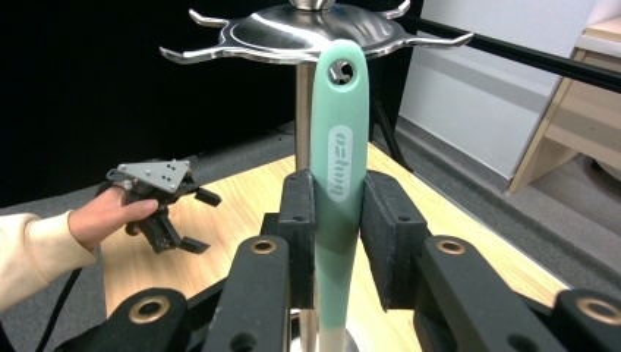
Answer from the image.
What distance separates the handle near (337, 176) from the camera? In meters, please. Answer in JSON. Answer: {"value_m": 0.10}
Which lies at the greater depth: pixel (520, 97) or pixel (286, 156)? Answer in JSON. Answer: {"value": "pixel (286, 156)"}
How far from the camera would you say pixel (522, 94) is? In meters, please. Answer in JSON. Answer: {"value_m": 1.34}
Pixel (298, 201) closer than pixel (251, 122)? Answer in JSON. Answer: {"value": true}
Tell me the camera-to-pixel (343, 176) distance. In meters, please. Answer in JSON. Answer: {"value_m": 0.10}
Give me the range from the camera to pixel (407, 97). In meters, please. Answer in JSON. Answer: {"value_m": 1.90}
